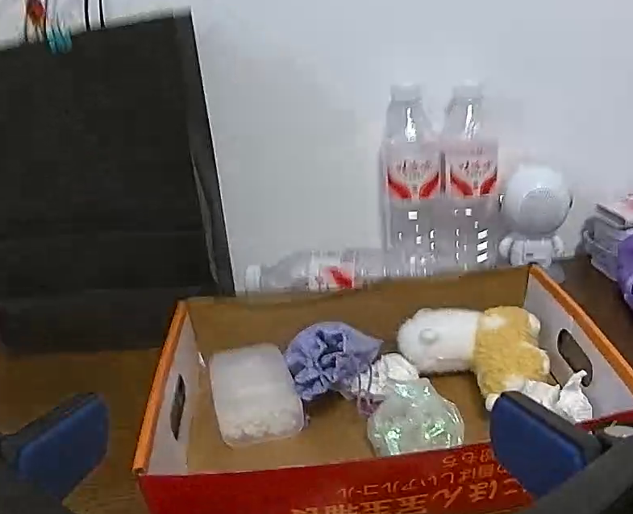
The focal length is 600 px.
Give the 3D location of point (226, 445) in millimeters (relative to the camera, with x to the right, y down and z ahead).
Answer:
(-68, 144, 441)

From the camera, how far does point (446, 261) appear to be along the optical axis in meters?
0.60

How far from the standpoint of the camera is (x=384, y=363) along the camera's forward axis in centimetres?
47.8

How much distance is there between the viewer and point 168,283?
57.3 centimetres

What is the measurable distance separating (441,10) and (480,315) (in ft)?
1.07

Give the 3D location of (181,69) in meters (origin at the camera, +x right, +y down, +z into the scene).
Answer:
(-0.118, -0.163, 0.498)

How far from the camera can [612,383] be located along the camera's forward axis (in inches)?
15.08

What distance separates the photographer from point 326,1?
0.58 meters

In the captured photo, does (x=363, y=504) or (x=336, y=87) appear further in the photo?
(x=336, y=87)

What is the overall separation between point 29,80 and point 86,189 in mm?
120

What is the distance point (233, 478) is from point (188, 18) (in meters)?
0.44

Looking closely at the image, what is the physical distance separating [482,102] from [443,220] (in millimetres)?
139

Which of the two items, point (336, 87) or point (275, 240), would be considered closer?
point (336, 87)

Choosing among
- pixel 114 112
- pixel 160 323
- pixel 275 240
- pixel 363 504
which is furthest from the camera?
pixel 275 240

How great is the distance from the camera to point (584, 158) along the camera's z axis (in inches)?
26.05

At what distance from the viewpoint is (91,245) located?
55.8 centimetres

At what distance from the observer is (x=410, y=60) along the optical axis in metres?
0.61

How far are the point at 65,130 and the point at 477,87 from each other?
1.344 feet

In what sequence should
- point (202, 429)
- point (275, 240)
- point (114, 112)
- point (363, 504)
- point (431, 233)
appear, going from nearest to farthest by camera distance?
point (363, 504)
point (202, 429)
point (114, 112)
point (431, 233)
point (275, 240)

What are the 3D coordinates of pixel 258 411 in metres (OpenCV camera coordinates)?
(-0.043, 0.114, 0.435)

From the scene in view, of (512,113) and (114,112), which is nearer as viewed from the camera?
(114,112)

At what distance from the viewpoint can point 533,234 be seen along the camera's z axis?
63.2 cm

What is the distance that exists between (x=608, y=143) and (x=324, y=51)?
1.164 ft
